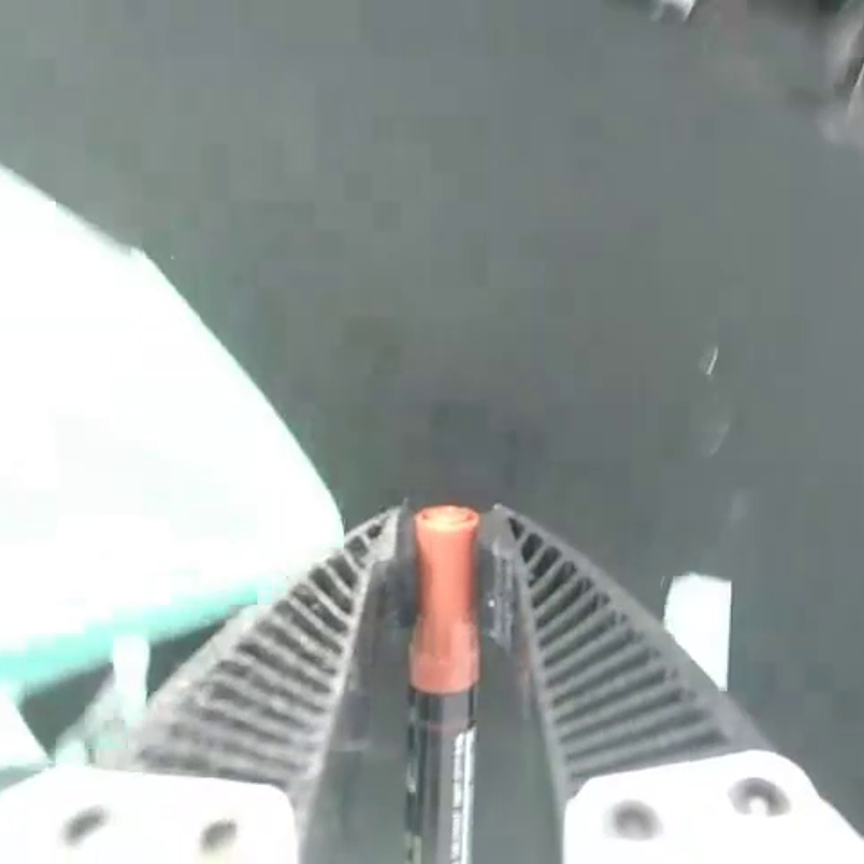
Of the pouch and the orange cap, which sits deeper in the scene? Answer in a sentence.
Of the pouch and the orange cap, the one sitting further away is the pouch.
What size is the orange cap along its longest edge? Answer in a sentence.
End to end, the orange cap spans about 0.031m.
